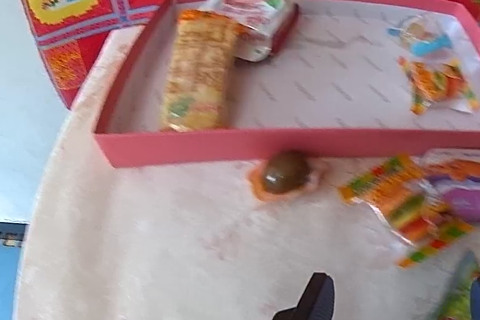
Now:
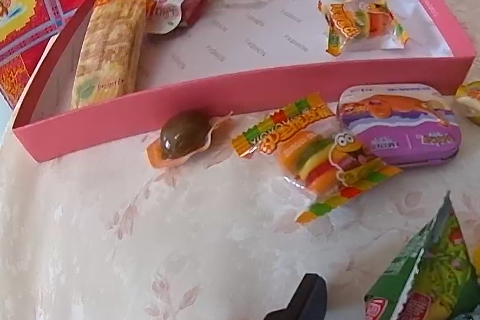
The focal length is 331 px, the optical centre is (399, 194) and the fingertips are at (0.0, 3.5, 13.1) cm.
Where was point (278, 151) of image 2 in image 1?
[381, 203]
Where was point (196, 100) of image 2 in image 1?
[300, 144]
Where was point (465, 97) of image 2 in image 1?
out of view
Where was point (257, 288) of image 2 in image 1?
[354, 315]
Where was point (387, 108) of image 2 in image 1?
[463, 173]
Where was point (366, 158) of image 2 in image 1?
[451, 217]
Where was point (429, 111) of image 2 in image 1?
out of view
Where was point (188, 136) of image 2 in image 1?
[294, 177]
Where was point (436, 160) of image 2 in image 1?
out of view
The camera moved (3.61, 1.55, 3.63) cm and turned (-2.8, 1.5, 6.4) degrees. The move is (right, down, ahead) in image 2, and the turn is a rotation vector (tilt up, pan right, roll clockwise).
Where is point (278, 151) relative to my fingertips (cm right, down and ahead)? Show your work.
Match in image 1: (381, 203)
Lens distortion: small
Without the rotation = (381, 203) rotated by (2.8, -1.5, -6.4) degrees = (373, 189)
Disparity in x = 373 - 278 = 95 px
Pixels from centre = 373 - 399 = -26 px
Depth = (focal length * move right - pixels from centre * move ahead) / disparity = (331 * 3.61 - (-26) * 3.63) / 95 = (1194.91 - (-94.38)) / 95 = 1289.29 / 95 = 13.6 cm
Right of the camera: about -5.2 cm
Down from the camera: about -1.9 cm
From the fingertips = (right, down, depth) - fingertips = (-5.2, -1.9, 13.6) - (0.0, 3.5, 13.1) = (-5.2, -5.4, 0.5) cm
Between the fingers? no
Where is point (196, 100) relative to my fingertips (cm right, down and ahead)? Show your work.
Match in image 1: (300, 144)
Lens distortion: too large to triangulate
Depth by eye: about 13.2 cm
Right of the camera: about -9.7 cm
Down from the camera: about -4.5 cm
From the fingertips = (right, down, depth) - fingertips = (-9.7, -4.5, 13.2) - (0.0, 3.5, 13.1) = (-9.7, -8.0, 0.1) cm
Between the fingers? no
